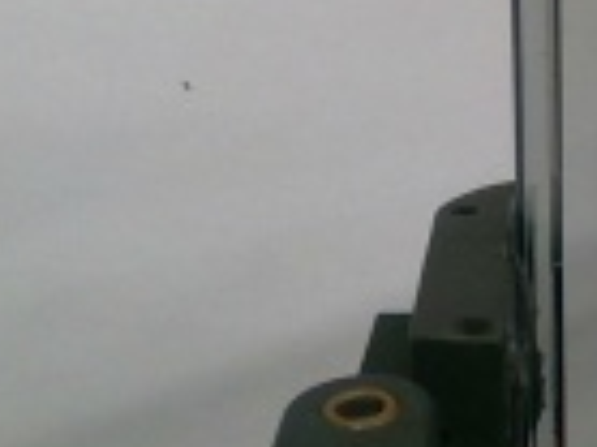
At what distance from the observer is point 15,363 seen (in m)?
0.142

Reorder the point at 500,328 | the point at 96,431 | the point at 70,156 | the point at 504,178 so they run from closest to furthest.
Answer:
the point at 500,328, the point at 96,431, the point at 70,156, the point at 504,178

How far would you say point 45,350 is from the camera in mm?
144

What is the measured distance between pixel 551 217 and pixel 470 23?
15.4 cm

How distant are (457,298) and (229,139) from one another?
10.7 cm

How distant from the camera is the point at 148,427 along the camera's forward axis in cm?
14.0

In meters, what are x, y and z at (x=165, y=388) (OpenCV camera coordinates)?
(-0.019, 0.024, 0.144)

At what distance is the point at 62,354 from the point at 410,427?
8.7 centimetres

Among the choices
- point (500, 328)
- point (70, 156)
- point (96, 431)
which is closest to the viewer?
point (500, 328)

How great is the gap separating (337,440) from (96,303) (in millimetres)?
89

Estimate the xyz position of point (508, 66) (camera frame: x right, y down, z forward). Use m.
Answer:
(0.051, -0.039, 0.224)

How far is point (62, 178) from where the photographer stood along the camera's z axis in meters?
0.166

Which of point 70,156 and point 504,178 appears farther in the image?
point 504,178

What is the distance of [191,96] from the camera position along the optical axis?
187 mm

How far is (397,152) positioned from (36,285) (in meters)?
0.075

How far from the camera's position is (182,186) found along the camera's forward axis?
17.1 centimetres

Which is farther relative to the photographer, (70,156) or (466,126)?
(466,126)

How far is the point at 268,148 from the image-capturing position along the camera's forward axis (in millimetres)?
183

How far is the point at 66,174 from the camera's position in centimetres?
16.7

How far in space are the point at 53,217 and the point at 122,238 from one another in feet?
0.035

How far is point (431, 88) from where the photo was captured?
210mm

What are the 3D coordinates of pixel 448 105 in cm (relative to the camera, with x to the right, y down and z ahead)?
(3.4, -2.6, 20.8)
